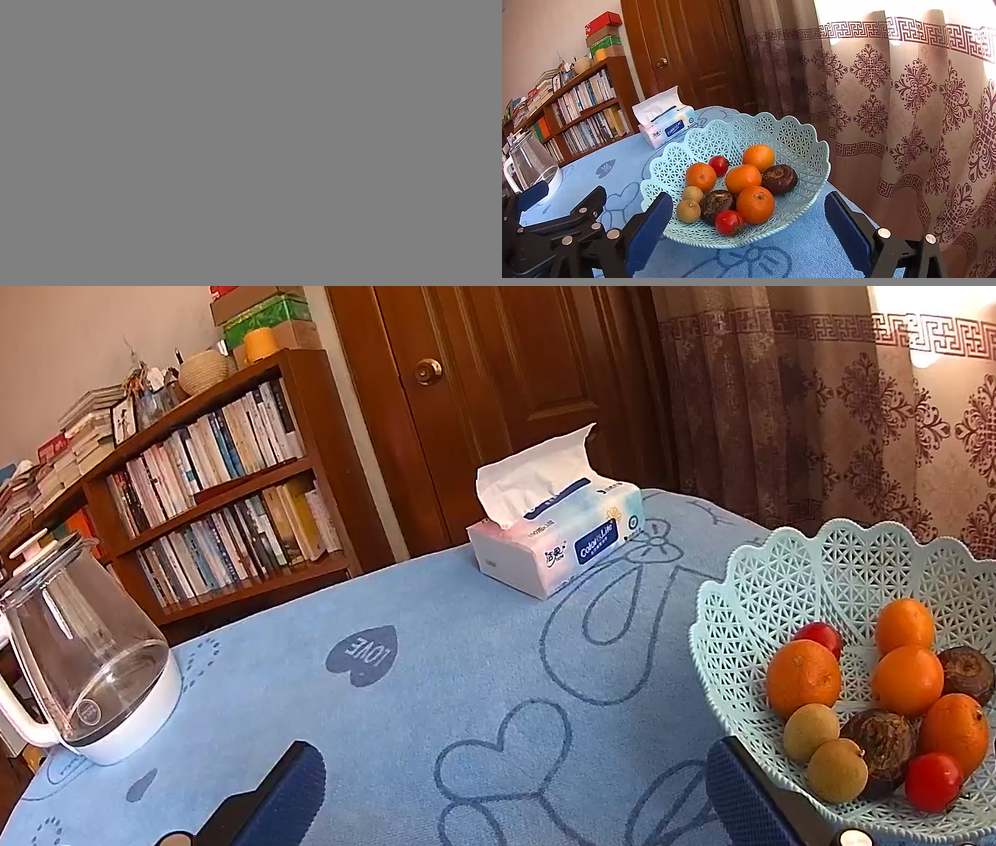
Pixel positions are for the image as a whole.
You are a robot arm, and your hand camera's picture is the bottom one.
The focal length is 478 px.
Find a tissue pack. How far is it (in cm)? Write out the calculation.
Location: (558, 538)
Edges: (510, 455), (585, 568)
Apparent size = sqrt((585 - 510)**2 + (568 - 455)**2) = 136 px
Actual size ~ 10.6 cm
Distance = focal length * actual size / apparent size = 478 * 10.6 / 136 = 37.3 cm
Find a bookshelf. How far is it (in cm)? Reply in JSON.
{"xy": [210, 499], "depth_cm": 103.6}
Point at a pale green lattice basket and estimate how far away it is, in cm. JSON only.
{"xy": [814, 577], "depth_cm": 24.8}
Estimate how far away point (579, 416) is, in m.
1.166
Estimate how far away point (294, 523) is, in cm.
110.7
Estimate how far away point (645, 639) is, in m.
0.286
